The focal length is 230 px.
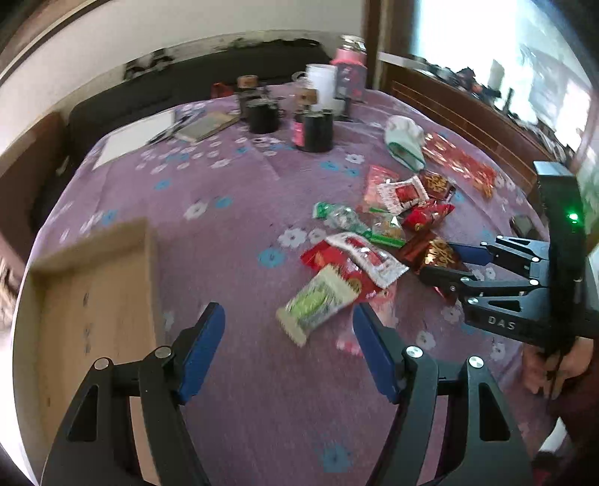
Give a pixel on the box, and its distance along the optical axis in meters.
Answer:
(94, 292), 0.164 meters

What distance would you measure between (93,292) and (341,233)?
0.25 meters

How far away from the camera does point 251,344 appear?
6.08 inches

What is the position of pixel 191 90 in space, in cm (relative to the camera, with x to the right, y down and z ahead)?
(-55.9, -89.0, 101.3)

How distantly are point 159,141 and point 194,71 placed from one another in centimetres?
103.8

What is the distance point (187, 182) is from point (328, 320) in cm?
23.5

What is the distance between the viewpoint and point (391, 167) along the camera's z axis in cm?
29.7

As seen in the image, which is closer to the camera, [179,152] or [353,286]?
[353,286]

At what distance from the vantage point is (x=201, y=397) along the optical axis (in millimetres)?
127

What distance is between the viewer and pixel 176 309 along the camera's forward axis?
0.553 ft

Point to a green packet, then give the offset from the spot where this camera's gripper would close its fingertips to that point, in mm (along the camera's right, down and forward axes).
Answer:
[318, 303], offset (20, 4, 23)

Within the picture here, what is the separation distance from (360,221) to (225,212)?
138 mm

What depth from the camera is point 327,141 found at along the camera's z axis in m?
0.30

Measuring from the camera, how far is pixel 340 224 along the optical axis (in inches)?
8.66

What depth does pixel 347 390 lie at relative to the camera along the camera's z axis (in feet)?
0.43

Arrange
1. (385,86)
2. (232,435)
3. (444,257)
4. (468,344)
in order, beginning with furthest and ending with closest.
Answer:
(385,86) → (444,257) → (468,344) → (232,435)

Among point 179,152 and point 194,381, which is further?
point 179,152

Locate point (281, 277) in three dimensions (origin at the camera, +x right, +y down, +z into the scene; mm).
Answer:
(-6, 26, 190)

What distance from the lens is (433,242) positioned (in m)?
0.19
